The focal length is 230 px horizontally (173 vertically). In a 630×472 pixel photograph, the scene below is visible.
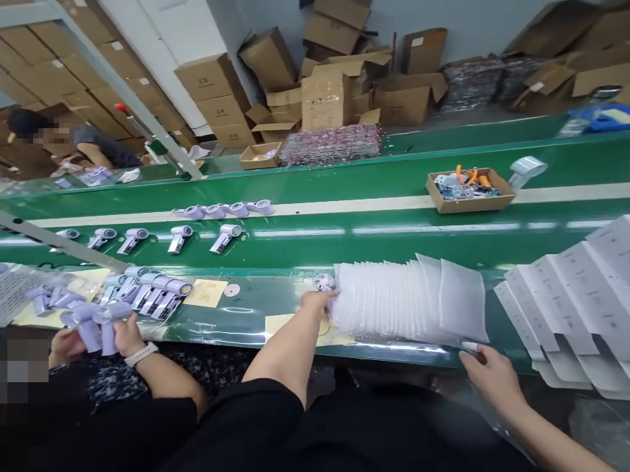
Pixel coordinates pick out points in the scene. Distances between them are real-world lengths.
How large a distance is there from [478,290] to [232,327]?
659 mm

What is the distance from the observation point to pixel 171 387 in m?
0.49

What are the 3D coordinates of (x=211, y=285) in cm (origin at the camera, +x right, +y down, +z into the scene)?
(-33.5, 21.2, 71.4)

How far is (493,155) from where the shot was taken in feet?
3.83

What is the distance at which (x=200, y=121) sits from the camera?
2.87 metres

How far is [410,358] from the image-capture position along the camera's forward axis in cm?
53.2

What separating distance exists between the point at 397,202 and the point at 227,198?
0.95 m

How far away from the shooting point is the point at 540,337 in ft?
1.50

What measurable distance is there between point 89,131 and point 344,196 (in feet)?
6.45

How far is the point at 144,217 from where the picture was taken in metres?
0.97

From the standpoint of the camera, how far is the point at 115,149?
1656 mm

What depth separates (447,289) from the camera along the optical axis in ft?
1.86

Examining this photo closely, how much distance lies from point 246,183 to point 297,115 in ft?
7.51

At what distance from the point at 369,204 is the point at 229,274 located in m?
0.60

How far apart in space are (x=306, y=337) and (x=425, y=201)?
0.77m

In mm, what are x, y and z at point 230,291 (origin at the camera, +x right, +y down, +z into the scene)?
(-262, 228, 693)

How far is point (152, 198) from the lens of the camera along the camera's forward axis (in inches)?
60.02

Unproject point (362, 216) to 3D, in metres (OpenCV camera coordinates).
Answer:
(0.174, -0.093, 0.877)
